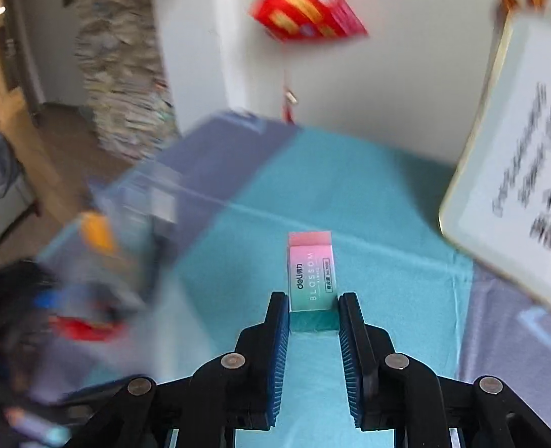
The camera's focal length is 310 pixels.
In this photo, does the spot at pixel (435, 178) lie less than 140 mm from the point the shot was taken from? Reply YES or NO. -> NO
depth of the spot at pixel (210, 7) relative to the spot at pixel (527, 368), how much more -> 382 mm
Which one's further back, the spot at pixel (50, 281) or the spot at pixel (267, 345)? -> the spot at pixel (50, 281)
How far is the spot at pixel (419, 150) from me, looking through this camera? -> 561 mm
